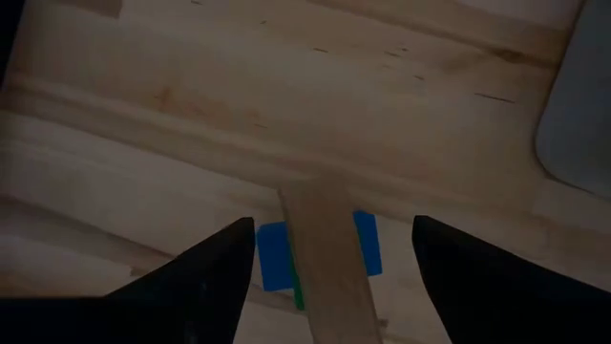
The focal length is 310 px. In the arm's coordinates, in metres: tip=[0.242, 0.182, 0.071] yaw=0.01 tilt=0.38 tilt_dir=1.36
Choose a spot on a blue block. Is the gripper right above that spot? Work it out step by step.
Blue block: pixel (272, 234)
Going straight down, the gripper lands at: (314, 210)
Gap right in the image ≈ -0.024 m
Gap up in the image ≈ -0.010 m
Image right, in the arm's axes = (cos(yaw), sin(yaw)) = (cos(0.01), sin(0.01)) = (1.000, 0.010)
Image up, in the arm's axes = (-sin(yaw), cos(yaw)) = (-0.010, 1.000)
Move = gap right × image right + gap up × image up = -0.024 × (1.000, 0.010) + (-0.010) × (-0.010, 1.000) = (-0.024, -0.010) m
Target = tip + move = (0.242, 0.182) + (-0.024, -0.010) = (0.218, 0.172) m
Distance to move = √((-0.024)² + (-0.010)²) = 0.026 m
Lined up (within 0.02 m)? 0.026 ≥ 0.02, so no
